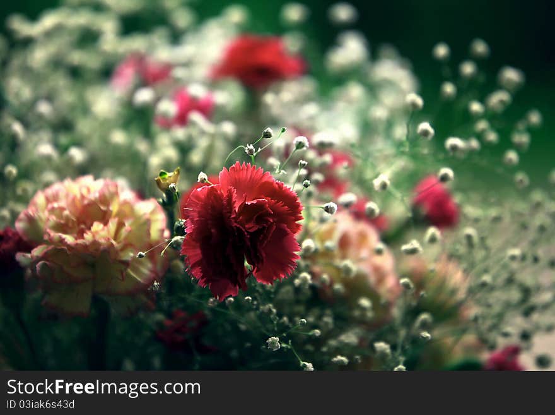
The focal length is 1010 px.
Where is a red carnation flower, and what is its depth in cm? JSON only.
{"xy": [241, 230], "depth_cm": 40.2}
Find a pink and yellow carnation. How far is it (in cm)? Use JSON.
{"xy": [93, 244], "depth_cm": 43.0}
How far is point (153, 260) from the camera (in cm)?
43.9
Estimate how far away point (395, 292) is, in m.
0.512
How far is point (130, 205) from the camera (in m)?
0.443
